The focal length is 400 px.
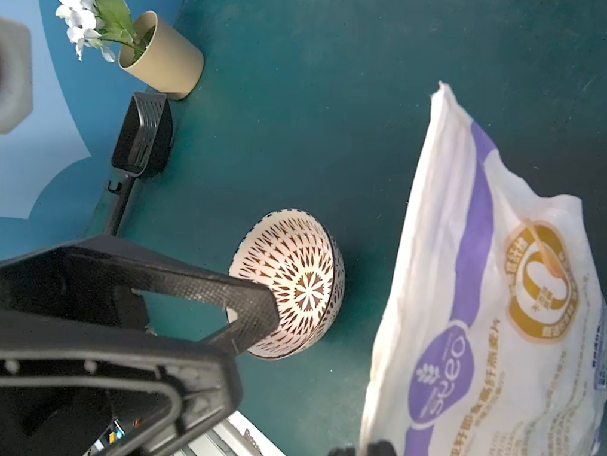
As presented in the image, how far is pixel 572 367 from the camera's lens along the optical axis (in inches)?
5.60

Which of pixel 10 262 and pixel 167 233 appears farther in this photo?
pixel 167 233

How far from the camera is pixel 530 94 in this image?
0.30m

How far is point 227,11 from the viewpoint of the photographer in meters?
0.62

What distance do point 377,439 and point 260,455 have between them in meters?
0.30

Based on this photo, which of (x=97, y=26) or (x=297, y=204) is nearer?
(x=297, y=204)

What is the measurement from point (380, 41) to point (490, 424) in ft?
1.22

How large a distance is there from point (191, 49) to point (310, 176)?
0.31m

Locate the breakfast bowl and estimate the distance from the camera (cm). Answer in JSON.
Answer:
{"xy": [297, 286], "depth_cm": 36.5}

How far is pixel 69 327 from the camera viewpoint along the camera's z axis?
4.26 inches

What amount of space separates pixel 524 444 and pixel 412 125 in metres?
0.28

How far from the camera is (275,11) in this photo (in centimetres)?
54.2

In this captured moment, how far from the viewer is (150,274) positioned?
0.15 metres

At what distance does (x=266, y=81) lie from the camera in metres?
0.51

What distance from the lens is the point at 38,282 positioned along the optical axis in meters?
0.15

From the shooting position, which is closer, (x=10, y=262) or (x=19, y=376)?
(x=19, y=376)

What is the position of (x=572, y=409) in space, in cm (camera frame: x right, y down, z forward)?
(10.7, 6.7, 14.6)

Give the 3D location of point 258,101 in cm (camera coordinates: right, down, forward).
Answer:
(-5.0, -14.2, 50.8)
